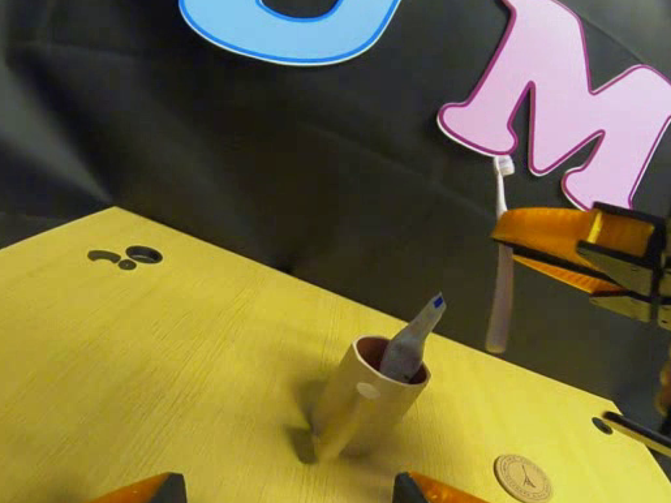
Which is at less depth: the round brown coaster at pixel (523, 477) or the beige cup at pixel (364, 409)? The beige cup
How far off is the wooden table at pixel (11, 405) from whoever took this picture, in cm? 20.7 cm
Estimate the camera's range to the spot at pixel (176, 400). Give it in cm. 29.4 cm
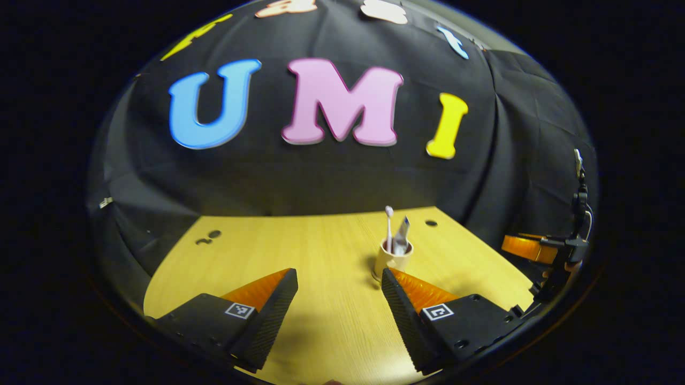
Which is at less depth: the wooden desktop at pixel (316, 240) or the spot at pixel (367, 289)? The spot at pixel (367, 289)
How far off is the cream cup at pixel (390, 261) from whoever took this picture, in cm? 31.4 cm
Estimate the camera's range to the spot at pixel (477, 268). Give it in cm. 33.5 cm
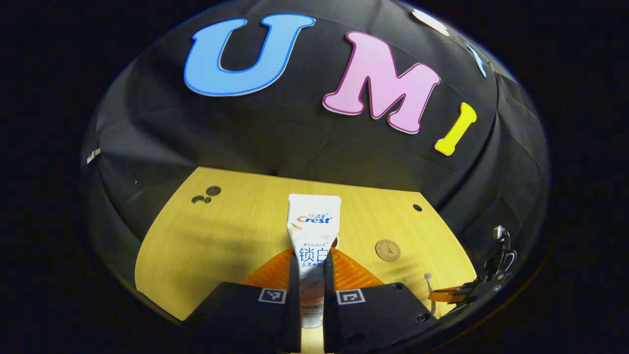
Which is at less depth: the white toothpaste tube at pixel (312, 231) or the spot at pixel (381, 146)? The white toothpaste tube at pixel (312, 231)
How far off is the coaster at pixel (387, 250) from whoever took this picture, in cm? 37.1 cm
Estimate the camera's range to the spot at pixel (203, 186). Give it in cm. 42.8 cm
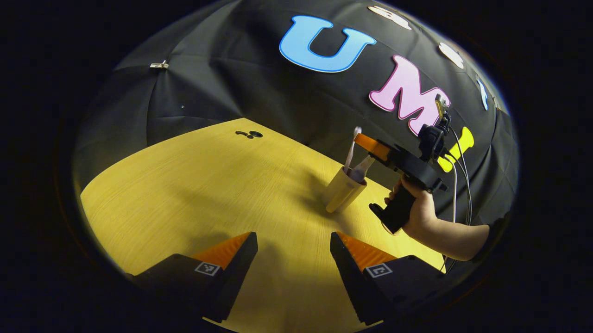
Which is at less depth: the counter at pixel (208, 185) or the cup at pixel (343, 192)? The counter
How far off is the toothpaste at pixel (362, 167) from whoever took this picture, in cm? 31.6 cm
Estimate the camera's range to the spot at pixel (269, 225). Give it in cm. 21.4 cm
